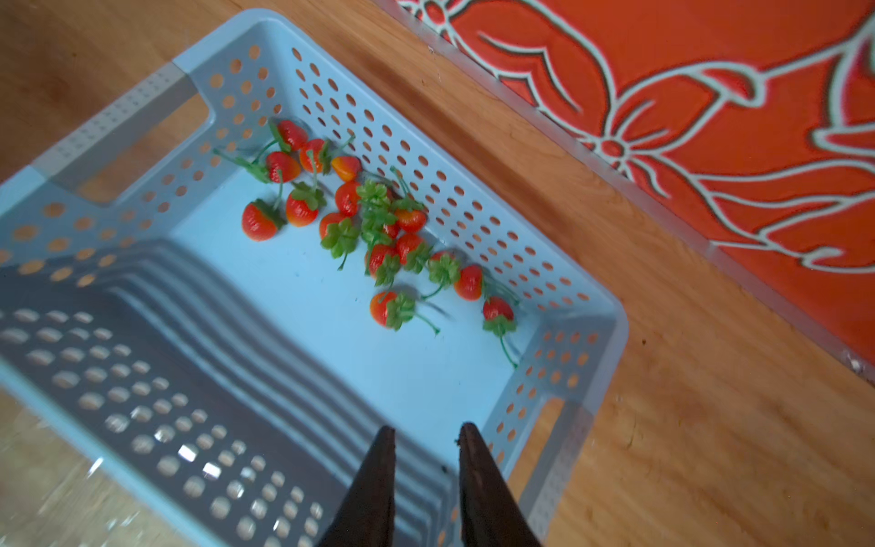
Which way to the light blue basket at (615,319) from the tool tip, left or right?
I'd say right.
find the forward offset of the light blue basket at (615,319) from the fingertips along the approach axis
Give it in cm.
Approx. 10 centimetres.
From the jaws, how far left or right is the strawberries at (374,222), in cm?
4 centimetres to the left, approximately.
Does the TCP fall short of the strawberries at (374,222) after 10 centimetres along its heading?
Yes
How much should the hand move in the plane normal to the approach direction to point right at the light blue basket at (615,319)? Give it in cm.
Move 12 centimetres to the right and 3 centimetres down.
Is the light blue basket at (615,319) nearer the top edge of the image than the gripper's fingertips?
Yes.
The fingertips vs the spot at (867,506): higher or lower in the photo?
In the photo, the fingertips appear higher than the spot at (867,506).
